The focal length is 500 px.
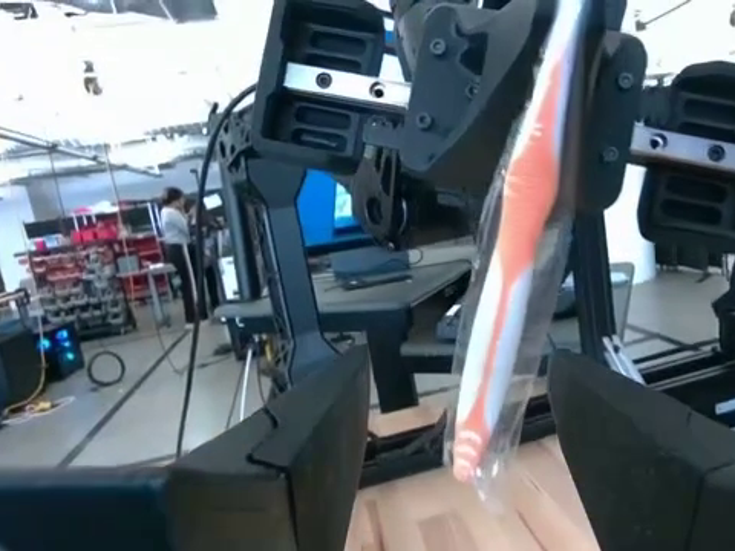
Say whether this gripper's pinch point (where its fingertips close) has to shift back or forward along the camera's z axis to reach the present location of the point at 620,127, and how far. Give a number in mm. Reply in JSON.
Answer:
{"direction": "forward", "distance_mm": 44}

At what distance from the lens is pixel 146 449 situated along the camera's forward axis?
2.913m

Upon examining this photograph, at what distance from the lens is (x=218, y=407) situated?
3.284 metres

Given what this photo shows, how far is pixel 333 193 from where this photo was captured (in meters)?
0.918

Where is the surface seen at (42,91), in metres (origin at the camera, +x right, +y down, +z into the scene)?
(-2.731, -1.558, 4.440)

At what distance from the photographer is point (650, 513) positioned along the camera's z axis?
0.065 metres

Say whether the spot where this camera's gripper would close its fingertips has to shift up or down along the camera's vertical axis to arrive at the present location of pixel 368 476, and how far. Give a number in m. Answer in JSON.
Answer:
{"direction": "down", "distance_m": 0.210}

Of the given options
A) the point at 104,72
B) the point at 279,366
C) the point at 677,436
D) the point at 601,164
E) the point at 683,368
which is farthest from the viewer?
the point at 104,72

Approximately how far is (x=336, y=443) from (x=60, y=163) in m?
5.441

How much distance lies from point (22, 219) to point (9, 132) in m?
0.757

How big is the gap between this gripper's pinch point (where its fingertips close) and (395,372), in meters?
0.792

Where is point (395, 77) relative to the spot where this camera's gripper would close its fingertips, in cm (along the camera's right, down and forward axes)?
(-1.0, -9.3, 7.6)

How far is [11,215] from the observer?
4723mm

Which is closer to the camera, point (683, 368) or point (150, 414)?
point (683, 368)

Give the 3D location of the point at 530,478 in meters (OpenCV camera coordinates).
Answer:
(0.176, 0.218, 0.516)

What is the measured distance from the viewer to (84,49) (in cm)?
433.7

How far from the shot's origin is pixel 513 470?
53.6 cm

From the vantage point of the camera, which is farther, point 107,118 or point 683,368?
point 107,118

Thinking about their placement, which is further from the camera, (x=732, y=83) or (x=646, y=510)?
(x=732, y=83)

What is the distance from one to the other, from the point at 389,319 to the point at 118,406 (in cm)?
347.5

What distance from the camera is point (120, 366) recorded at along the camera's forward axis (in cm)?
457.7

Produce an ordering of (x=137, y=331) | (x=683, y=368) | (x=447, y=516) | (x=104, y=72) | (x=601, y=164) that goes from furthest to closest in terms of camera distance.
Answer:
(x=137, y=331), (x=104, y=72), (x=683, y=368), (x=447, y=516), (x=601, y=164)

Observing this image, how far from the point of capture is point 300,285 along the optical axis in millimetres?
527

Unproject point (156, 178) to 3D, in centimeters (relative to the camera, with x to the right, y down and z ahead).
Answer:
(-195.0, -90.8, 482.4)

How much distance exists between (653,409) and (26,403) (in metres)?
4.748

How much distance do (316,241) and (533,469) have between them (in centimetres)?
56.2

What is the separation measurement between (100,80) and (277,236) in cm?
476.5
